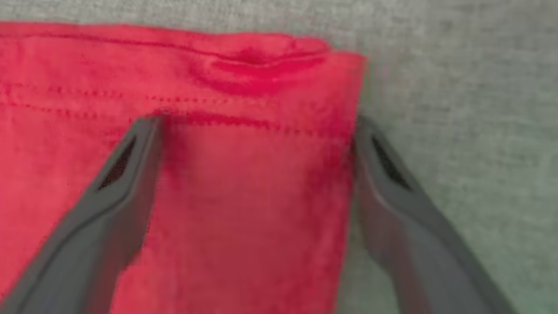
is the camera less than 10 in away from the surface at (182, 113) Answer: Yes.
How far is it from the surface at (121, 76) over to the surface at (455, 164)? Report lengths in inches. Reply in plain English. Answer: The actual distance between the surface at (121, 76) and the surface at (455, 164) is close to 3 in.
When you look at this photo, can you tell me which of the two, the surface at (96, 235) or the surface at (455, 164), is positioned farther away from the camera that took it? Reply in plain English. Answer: Between the surface at (96, 235) and the surface at (455, 164), the more distant from the lens is the surface at (455, 164).
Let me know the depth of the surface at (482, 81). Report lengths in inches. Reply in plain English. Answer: The range from the camera to the surface at (482, 81) is 5 in.
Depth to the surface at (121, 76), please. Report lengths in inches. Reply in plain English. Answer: In this image, the depth of the surface at (121, 76) is roughly 4 in.
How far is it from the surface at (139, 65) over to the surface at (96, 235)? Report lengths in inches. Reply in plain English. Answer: Measured in 3D, the distance from the surface at (139, 65) to the surface at (96, 235) is 2 in.
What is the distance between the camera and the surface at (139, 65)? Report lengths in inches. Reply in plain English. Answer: From where the picture was taken, the surface at (139, 65) is about 4 in away.
